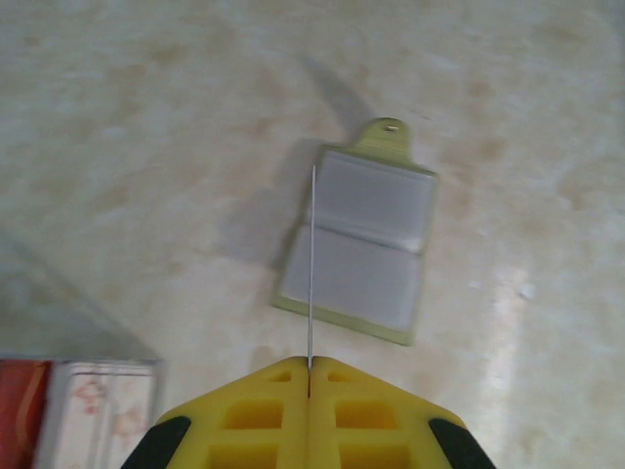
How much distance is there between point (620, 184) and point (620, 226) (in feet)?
0.140

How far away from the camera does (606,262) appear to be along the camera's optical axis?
0.316 m

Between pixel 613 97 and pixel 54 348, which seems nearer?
pixel 54 348

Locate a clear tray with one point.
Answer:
(98, 410)

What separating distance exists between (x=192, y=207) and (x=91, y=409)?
165mm

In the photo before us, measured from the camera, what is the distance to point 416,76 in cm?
38.2

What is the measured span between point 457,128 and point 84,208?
34.3 centimetres

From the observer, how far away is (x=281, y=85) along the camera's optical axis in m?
0.375

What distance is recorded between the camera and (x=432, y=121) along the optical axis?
0.363 m

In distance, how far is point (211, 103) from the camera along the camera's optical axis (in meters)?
0.366

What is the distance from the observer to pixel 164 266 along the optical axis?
309mm

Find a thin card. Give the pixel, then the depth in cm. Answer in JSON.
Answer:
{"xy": [312, 254], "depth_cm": 29.9}

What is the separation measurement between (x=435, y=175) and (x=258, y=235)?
0.162 meters

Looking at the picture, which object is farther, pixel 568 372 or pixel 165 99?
pixel 165 99

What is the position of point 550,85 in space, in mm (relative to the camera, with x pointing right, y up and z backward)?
(245, 153, -381)

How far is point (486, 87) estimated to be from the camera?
37.9cm

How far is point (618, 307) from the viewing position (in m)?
0.303

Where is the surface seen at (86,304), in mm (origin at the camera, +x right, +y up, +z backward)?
(-171, -52, -296)

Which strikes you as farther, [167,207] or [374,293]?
[167,207]
